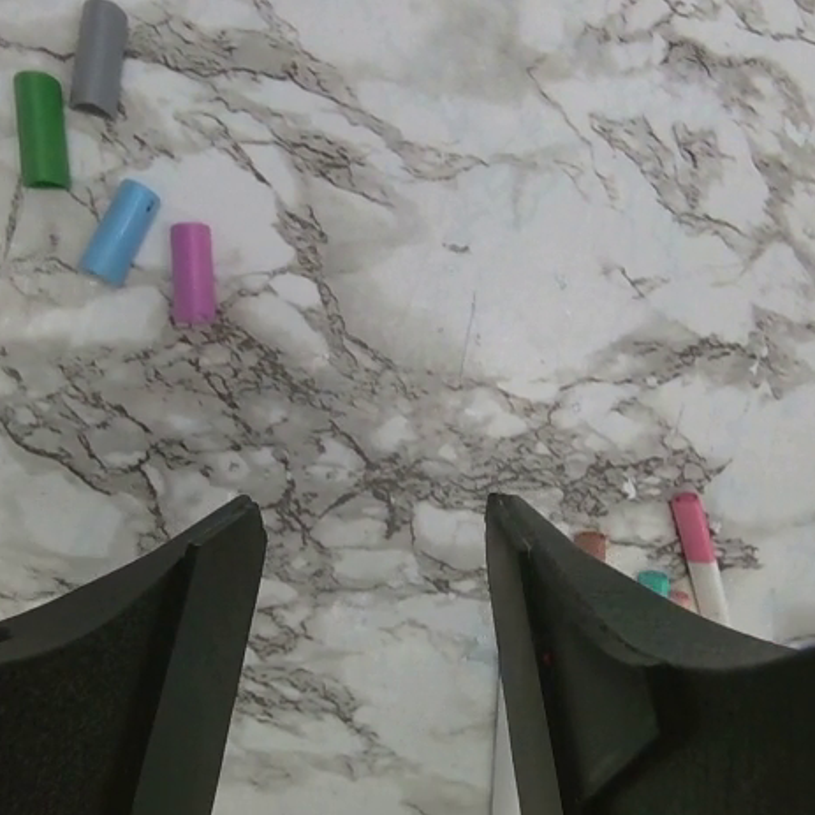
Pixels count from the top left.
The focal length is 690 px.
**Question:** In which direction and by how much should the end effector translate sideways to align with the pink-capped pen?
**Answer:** Just about 13.1 cm right.

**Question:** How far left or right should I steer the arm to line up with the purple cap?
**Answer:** From here, 5.8 cm left.

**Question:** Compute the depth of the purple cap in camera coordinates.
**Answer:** It's 21.1 cm away.

